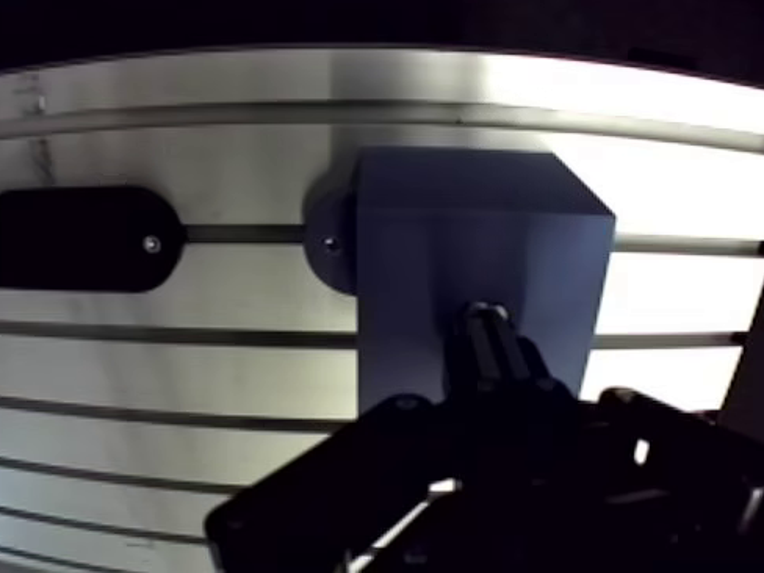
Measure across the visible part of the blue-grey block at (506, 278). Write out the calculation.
True size ≈ 7.2 cm
Opposite edges: (357, 278), (603, 278)
Size in pixels = 603 - 357 = 246 px
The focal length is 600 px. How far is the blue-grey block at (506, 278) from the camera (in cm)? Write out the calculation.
Depth = focal length × true size / size in pixels = 600 × 7.2 / 246 = 17.6 cm
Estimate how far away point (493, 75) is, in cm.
21.1
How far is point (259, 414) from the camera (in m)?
0.282
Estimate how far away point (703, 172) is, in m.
0.226
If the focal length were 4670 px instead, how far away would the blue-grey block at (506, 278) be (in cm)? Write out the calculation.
Depth = focal length × true size / size in pixels = 4670 × 7.2 / 246 = 136.7 cm
